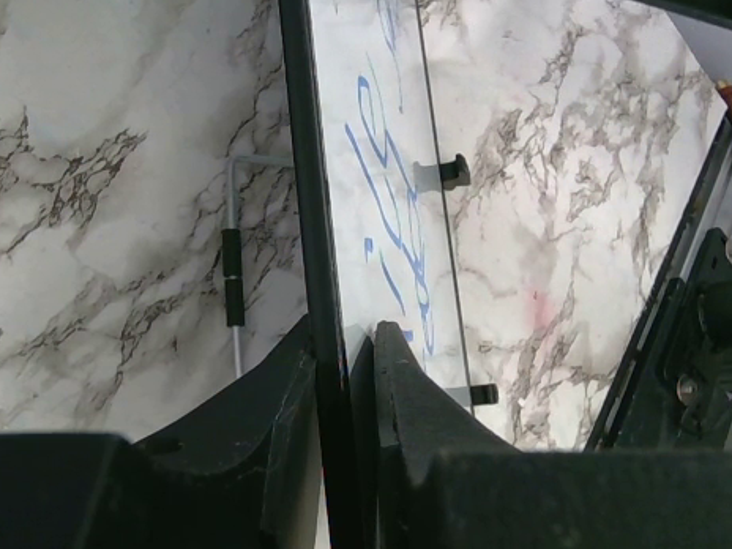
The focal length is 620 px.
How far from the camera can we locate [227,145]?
0.357 m

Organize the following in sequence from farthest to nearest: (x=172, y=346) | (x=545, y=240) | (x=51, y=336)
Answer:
(x=545, y=240)
(x=172, y=346)
(x=51, y=336)

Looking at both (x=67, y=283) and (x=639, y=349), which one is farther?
(x=639, y=349)

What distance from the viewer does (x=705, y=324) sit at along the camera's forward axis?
1.866ft

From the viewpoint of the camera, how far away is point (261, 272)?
355 mm

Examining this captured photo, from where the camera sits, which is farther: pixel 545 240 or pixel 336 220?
pixel 545 240

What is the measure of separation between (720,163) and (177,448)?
2.436 ft

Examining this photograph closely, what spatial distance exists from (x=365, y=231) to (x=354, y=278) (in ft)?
0.077

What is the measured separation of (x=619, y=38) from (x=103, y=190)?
0.524 metres

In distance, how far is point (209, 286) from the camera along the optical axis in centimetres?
33.7

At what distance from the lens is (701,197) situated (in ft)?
2.090

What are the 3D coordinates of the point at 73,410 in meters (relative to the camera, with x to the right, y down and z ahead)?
(-0.137, 0.064, 0.291)

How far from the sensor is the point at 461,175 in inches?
16.71

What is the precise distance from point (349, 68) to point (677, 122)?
0.592 m

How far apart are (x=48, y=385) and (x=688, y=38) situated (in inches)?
29.10

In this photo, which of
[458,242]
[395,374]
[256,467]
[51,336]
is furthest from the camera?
[458,242]

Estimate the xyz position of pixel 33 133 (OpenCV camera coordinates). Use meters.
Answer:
(-0.163, -0.069, 0.301)

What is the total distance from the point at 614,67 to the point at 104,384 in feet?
1.761

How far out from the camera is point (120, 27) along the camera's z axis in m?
0.334

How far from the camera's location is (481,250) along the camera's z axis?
454mm

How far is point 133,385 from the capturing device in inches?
12.10

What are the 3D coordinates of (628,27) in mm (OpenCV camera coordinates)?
(270, -254, 622)

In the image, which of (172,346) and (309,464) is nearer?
(309,464)
